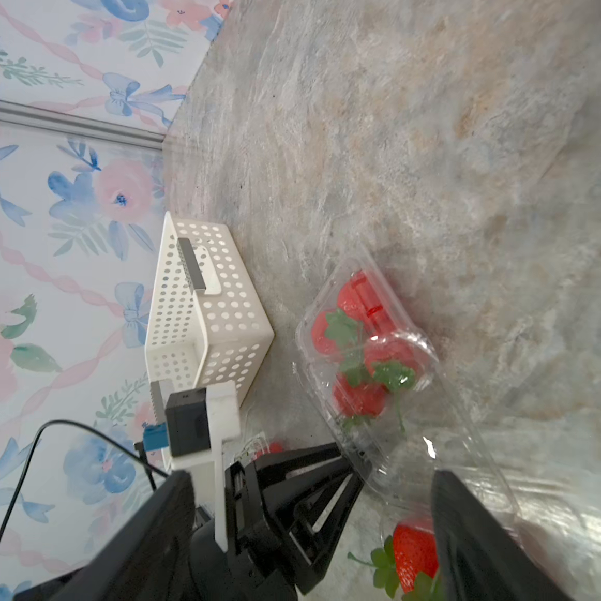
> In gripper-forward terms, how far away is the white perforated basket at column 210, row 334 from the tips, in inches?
9.1 in more.
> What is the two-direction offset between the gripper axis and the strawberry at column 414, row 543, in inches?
It's 2.2 in to the right and 5.1 in down.
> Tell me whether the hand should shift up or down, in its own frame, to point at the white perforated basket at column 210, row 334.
The gripper should go down.
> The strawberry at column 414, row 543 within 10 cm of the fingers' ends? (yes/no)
No
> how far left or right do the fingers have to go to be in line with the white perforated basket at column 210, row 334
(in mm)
110 mm to the left or so.
